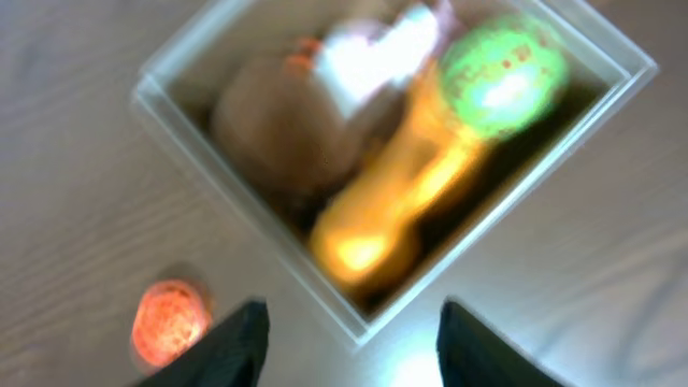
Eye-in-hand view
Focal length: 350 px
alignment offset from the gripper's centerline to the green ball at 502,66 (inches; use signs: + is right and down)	3.1, -2.1
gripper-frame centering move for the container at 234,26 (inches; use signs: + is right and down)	-2.7, -2.8
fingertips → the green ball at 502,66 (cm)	14.8
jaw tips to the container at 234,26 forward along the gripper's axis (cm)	16.7
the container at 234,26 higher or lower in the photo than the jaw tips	higher
